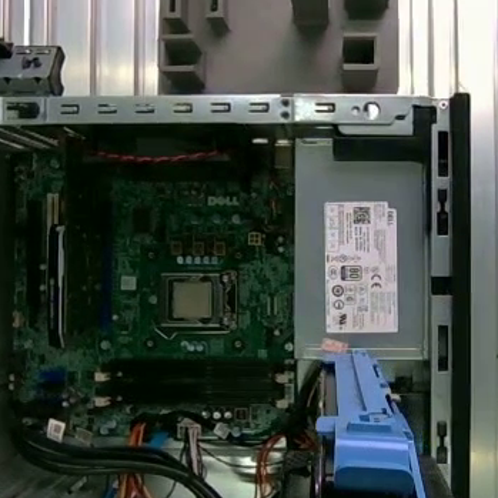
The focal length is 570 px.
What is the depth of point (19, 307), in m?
0.479
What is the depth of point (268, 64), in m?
0.490
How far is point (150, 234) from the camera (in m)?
0.478
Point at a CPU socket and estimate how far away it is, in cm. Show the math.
Pixel: (196, 300)
Endpoints: (160, 301), (236, 301)
Span in pixels = 236 − 160 = 76 px
Real span ≈ 6.3 cm
Distance from the camera = focal length × real span ÷ span in pixels = 570 × 6.3 ÷ 76 = 47.2 cm
